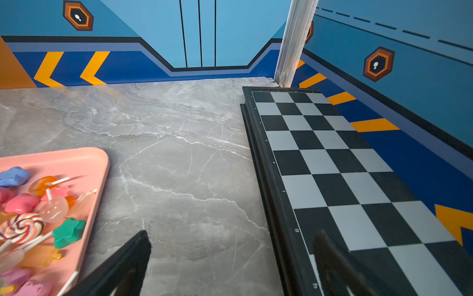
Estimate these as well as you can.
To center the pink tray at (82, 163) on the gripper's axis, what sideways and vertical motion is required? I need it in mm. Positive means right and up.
(-193, -28)

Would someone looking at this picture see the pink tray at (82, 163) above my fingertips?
yes

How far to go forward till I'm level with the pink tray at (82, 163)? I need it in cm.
12

